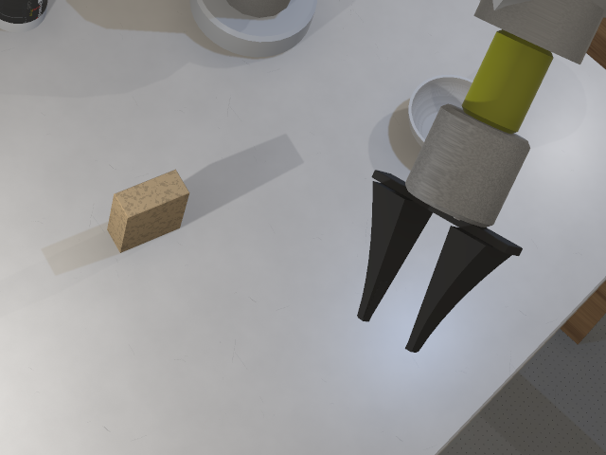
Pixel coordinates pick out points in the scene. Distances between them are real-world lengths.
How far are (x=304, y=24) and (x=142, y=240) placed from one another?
291mm

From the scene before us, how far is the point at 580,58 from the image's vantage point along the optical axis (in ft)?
3.194

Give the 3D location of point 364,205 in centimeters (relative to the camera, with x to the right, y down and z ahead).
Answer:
(6.0, -2.2, 151.0)

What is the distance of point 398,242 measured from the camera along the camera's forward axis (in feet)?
3.353

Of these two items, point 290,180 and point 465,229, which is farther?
point 290,180

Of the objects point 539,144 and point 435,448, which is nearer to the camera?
point 435,448

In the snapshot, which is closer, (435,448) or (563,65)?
(435,448)

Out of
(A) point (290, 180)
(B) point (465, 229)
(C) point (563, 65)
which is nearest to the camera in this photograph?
(B) point (465, 229)

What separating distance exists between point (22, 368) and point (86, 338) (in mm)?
64

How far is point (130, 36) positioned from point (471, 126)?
25.77 inches

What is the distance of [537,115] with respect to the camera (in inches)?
63.10

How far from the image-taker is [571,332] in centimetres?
235.8

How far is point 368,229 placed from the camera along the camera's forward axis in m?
1.498

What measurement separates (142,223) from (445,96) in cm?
36.2

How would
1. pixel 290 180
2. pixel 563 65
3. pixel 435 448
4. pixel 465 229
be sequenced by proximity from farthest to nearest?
pixel 563 65
pixel 290 180
pixel 435 448
pixel 465 229

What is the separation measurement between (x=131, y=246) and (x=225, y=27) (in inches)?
9.98

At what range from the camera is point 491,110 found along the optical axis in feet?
3.204

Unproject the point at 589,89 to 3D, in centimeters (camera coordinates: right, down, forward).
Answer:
(30.3, -14.6, 163.2)

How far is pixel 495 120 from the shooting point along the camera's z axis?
977 millimetres

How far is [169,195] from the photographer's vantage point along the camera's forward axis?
1.391 meters

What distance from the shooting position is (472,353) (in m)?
1.457

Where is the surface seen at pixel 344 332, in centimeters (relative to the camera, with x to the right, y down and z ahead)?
(3.8, 9.8, 144.0)

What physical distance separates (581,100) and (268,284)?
0.414 m
